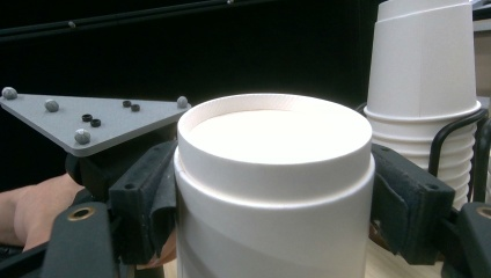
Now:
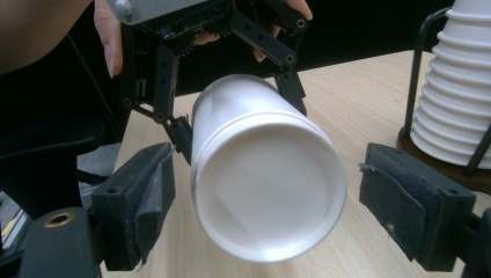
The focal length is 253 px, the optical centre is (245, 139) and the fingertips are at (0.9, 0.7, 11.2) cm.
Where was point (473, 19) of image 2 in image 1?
[392, 120]
